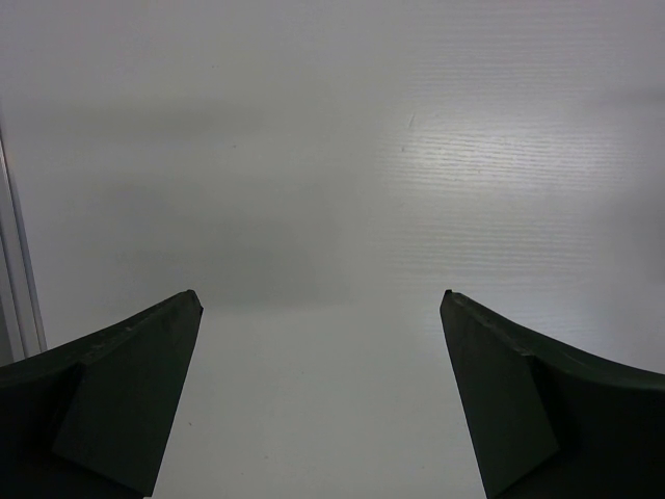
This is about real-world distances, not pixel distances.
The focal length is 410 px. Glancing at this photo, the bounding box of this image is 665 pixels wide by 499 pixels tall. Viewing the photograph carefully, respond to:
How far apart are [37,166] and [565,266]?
1.291ft

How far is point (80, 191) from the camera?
0.291 m

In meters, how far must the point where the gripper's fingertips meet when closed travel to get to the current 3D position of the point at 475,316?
0.058

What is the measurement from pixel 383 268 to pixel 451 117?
117 millimetres

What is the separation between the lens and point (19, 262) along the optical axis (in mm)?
307

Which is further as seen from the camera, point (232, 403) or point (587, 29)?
point (232, 403)

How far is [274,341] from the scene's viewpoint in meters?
0.319

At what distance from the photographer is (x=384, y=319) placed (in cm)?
31.5

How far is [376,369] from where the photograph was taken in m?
0.325

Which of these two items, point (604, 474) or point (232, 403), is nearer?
point (604, 474)

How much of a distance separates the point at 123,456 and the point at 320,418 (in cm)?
25.8

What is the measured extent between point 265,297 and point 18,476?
0.798ft

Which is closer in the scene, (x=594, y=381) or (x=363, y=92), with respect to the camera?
(x=594, y=381)

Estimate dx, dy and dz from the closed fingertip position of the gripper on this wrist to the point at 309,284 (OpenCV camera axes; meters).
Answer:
(-0.014, 0.007, 0.159)

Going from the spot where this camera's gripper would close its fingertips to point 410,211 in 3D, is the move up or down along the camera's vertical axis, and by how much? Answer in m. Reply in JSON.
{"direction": "up", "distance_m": 0.046}

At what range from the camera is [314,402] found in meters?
0.332

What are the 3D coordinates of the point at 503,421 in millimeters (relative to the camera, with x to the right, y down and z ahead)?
(39, 40, 95)

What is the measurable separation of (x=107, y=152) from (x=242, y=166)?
0.314 feet

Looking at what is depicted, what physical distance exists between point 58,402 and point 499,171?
28.5cm

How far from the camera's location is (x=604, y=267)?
0.307m

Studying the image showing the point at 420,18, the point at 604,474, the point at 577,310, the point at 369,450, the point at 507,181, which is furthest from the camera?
the point at 369,450

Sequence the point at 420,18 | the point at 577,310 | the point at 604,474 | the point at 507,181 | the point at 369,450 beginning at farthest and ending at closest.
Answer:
the point at 369,450 → the point at 577,310 → the point at 507,181 → the point at 420,18 → the point at 604,474

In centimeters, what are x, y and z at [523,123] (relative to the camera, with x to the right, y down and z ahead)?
(13.0, -8.8, 28.2)

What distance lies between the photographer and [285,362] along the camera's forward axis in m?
0.323

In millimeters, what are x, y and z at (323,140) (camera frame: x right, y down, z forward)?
(-9, -76, 284)

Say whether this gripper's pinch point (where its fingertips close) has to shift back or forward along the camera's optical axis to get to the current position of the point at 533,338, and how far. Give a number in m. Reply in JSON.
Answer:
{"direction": "back", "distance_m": 0.054}

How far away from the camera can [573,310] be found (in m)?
0.315
